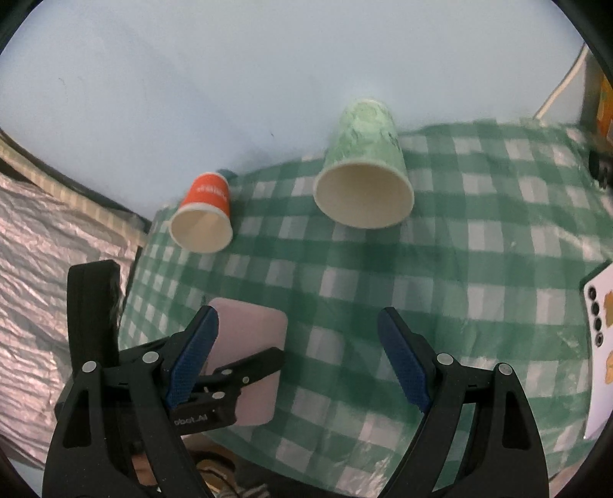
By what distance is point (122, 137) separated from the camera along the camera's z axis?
0.993ft

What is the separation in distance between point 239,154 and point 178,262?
213 mm

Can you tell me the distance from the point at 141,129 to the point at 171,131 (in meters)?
0.061

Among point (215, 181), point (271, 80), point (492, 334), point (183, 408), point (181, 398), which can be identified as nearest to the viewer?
point (181, 398)

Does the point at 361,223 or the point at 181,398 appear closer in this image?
the point at 181,398

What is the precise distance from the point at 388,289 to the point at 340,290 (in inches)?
1.81

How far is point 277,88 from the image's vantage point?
22.9cm

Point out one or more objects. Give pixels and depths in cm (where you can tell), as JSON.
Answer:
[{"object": "checked cloth", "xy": [479, 248], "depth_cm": 16.1}, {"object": "phone", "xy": [601, 344]}]

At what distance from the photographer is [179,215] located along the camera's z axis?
10.98 inches

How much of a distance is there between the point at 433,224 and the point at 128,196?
2.200 feet

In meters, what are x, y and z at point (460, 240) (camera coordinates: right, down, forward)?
(0.144, -0.008, 0.173)

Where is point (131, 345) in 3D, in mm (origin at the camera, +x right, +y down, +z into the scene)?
(-351, 203, 379)

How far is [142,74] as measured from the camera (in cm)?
19.4

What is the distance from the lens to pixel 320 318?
0.214 m

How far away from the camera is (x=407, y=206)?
0.186 m

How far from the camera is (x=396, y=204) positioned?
0.194 m

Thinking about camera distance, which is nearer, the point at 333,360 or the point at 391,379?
the point at 391,379

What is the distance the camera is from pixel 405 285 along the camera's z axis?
0.614 feet
